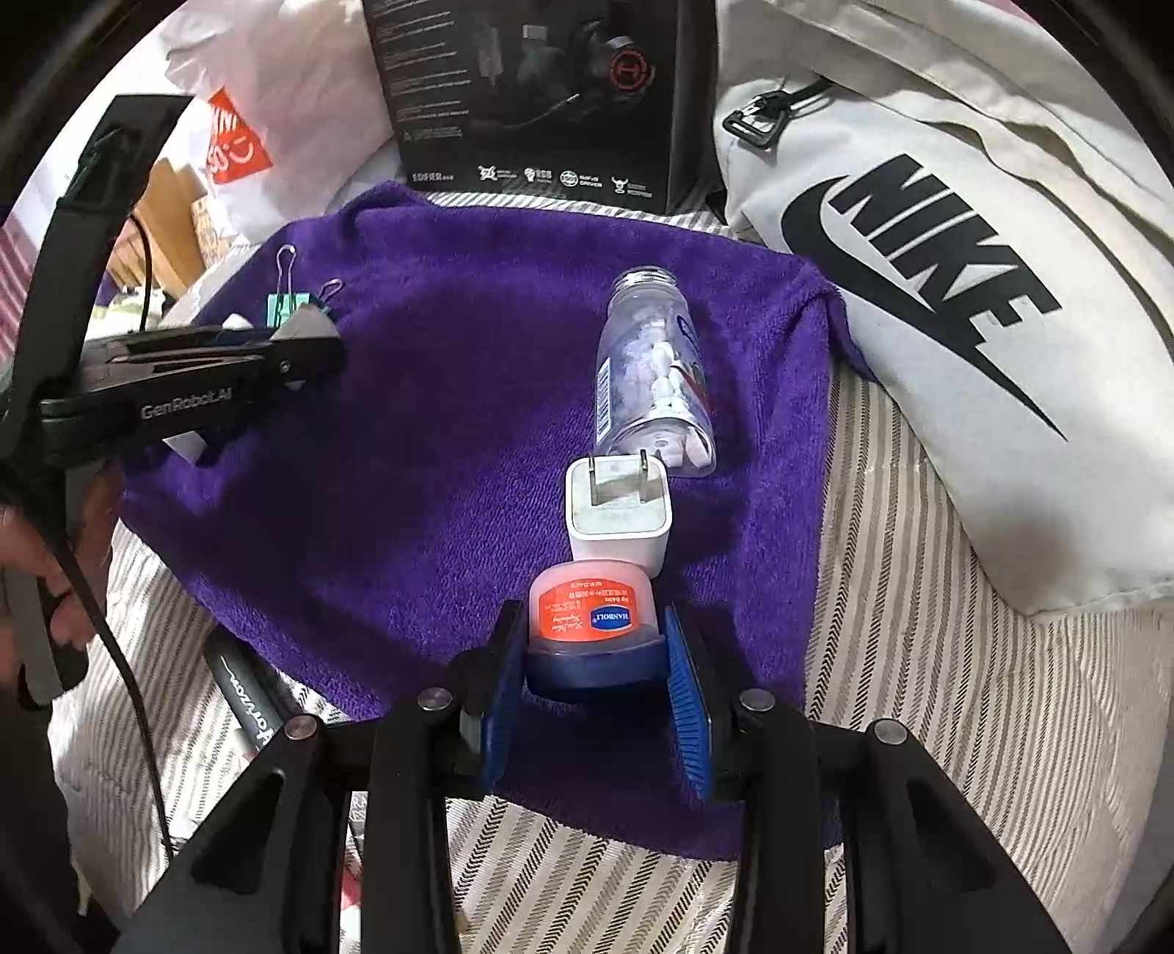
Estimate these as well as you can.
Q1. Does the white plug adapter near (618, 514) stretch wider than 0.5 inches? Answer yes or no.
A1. yes

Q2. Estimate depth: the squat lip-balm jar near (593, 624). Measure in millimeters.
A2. 105 millimeters

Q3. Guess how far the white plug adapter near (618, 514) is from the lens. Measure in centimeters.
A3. 11.5 centimeters

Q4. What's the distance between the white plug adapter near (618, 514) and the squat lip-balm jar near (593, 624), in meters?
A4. 0.029 meters

